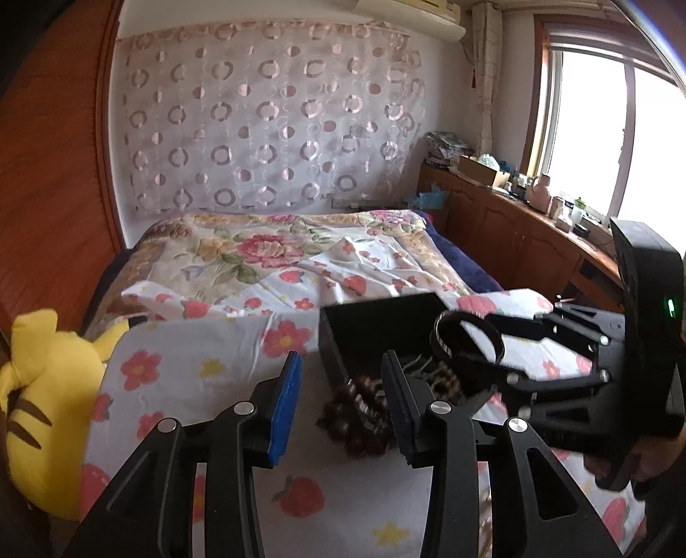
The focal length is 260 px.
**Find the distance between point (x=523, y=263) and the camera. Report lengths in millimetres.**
Its depth is about 1262 millimetres.

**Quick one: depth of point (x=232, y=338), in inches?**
I'd estimate 10.6 inches.

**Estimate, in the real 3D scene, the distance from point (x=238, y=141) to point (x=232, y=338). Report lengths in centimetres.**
roughly 176.4 centimetres

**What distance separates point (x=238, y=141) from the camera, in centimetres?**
Roughly 151.5 centimetres from the viewpoint.

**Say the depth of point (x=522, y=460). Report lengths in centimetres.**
4.8 centimetres, roughly.

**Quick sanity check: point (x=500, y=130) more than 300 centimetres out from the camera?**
no

